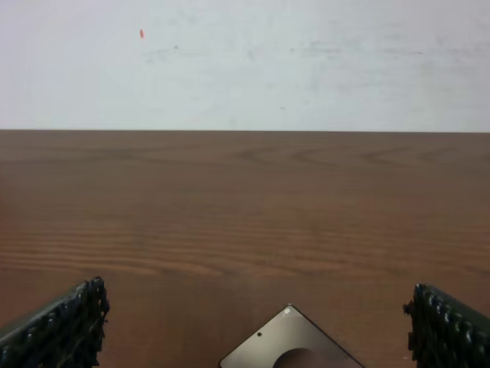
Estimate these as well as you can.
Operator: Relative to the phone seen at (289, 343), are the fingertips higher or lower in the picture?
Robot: higher
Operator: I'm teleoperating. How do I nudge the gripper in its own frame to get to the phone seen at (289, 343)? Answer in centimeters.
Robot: right: 1.8 centimeters / down: 14.5 centimeters / forward: 10.0 centimeters
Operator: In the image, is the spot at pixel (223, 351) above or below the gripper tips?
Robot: below
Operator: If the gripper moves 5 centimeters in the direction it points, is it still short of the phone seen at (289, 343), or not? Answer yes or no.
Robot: yes
